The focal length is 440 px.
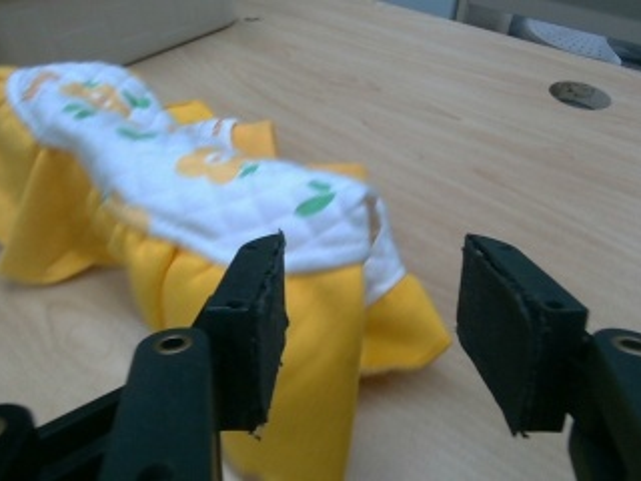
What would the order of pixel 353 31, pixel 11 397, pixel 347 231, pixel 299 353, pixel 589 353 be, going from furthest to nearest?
1. pixel 353 31
2. pixel 11 397
3. pixel 347 231
4. pixel 299 353
5. pixel 589 353

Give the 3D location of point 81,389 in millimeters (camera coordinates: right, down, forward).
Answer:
(-96, 60, 177)

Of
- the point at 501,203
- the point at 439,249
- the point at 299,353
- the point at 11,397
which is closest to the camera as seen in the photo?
the point at 299,353

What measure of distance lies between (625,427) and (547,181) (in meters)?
0.253

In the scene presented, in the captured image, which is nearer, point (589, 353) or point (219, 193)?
point (589, 353)

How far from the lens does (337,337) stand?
5.22 inches

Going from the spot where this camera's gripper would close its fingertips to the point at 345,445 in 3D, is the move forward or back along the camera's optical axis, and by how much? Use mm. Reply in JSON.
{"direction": "forward", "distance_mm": 23}

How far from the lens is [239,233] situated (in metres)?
0.159

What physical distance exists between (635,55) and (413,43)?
5.654 ft

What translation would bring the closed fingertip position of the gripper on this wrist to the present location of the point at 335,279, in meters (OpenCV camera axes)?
(-0.008, 0.006, 0.030)

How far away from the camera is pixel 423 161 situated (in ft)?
0.943

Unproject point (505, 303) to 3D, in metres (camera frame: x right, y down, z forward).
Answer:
(0.034, 0.012, 0.079)

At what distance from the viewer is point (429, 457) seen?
0.520 feet

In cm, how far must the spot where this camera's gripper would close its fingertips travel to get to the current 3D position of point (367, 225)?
4.7

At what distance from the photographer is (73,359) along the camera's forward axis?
0.612 ft

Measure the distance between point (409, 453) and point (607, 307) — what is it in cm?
12.5

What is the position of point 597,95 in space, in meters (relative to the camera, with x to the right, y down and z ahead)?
(0.234, -0.122, 0.356)

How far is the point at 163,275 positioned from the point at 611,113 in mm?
355

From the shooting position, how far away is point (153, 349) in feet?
0.219

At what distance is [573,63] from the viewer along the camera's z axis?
398mm

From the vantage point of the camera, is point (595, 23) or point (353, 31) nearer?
point (353, 31)

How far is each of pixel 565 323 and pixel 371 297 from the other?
0.102 metres

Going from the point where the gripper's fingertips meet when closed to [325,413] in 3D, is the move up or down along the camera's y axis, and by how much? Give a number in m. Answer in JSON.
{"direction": "down", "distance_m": 0.045}

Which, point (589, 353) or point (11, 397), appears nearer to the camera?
point (589, 353)

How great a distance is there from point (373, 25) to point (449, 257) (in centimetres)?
32.9

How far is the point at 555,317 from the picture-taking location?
0.068 meters

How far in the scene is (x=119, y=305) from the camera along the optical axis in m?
0.206
